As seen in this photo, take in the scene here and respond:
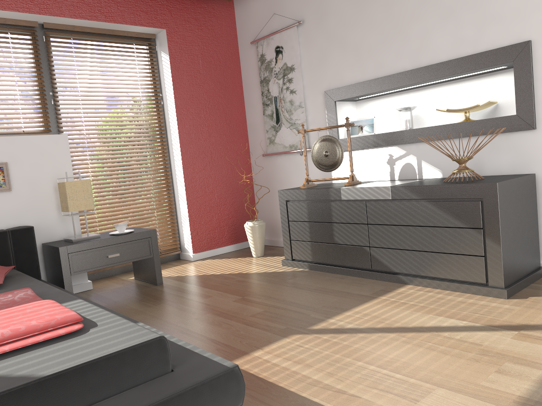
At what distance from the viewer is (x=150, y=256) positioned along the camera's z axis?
348 cm

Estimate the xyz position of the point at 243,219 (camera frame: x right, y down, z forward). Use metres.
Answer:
(-0.27, 0.17, 4.73)

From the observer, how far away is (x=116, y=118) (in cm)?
413

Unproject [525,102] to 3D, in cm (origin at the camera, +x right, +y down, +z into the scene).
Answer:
(149, -59, 275)

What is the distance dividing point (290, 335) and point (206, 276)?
155 centimetres

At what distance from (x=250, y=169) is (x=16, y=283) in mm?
2614

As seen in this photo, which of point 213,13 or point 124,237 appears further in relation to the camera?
point 213,13

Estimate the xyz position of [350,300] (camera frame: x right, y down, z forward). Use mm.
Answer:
(453, 556, 2689)

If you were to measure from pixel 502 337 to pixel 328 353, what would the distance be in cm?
73

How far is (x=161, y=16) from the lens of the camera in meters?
4.14

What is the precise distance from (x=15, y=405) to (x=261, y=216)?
3.62 metres

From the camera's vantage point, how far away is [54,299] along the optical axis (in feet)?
7.05

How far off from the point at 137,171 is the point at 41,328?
270 cm

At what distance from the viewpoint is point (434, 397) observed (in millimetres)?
1554

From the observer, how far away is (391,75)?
134 inches

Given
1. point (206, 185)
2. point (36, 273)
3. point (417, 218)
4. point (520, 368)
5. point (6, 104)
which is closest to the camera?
point (520, 368)

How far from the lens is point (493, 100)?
10.3ft

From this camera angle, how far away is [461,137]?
116 inches

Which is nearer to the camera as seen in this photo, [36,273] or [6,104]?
[36,273]

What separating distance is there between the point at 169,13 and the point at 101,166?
150cm

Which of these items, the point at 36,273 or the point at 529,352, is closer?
the point at 529,352

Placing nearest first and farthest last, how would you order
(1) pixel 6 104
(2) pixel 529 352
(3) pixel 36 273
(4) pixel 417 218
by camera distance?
(2) pixel 529 352, (4) pixel 417 218, (3) pixel 36 273, (1) pixel 6 104

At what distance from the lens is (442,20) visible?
3080mm
